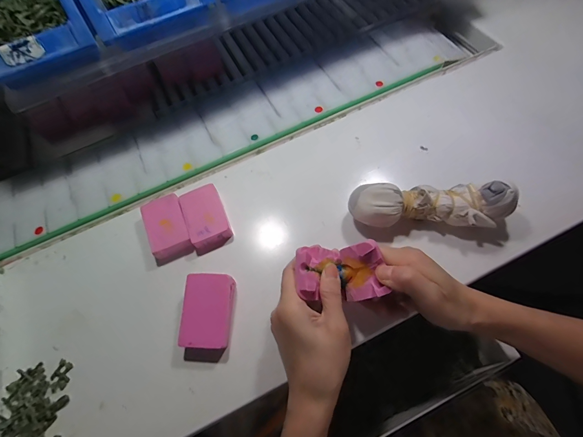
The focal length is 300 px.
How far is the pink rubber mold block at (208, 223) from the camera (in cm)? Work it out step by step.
Endpoints: (194, 189), (216, 248)
Real size: about 7.3 cm
Size in pixels = sqrt((216 - 194)^2 + (248 - 189)^2) = 63 px
Distance from the camera = focal length * real size / size in pixels = 300 * 7.3 / 63 = 34.8 cm
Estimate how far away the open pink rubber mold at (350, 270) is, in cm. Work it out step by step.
Endpoints: (294, 271), (383, 262)
Real size: about 7.8 cm
Size in pixels = sqrt((383 - 294)^2 + (271 - 262)^2) = 89 px
Distance from the camera = focal length * real size / size in pixels = 300 * 7.8 / 89 = 26.3 cm
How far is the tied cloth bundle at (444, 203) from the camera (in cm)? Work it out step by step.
Endpoints: (348, 203), (518, 203)
Real size: about 17.7 cm
Size in pixels = 518 - 348 = 170 px
Distance from the camera = focal length * real size / size in pixels = 300 * 17.7 / 170 = 31.2 cm
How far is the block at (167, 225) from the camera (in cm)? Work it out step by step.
Endpoints: (157, 198), (176, 259)
Real size: about 7.3 cm
Size in pixels = sqrt((176 - 157)^2 + (259 - 198)^2) = 64 px
Distance from the camera = focal length * real size / size in pixels = 300 * 7.3 / 64 = 34.2 cm
